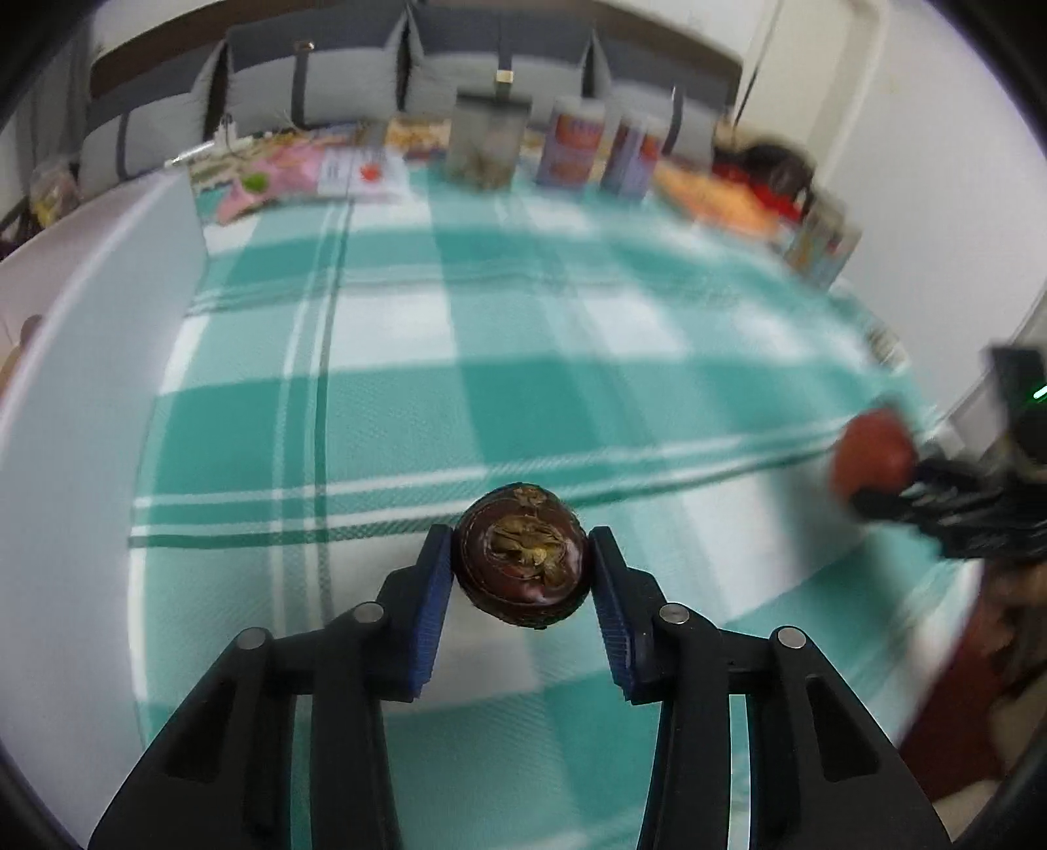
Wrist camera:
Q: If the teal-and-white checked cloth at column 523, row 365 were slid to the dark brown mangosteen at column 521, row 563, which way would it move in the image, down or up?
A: down
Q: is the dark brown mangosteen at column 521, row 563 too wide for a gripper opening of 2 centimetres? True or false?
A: true
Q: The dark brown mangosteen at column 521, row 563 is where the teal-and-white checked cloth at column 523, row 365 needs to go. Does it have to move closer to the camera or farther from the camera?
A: closer
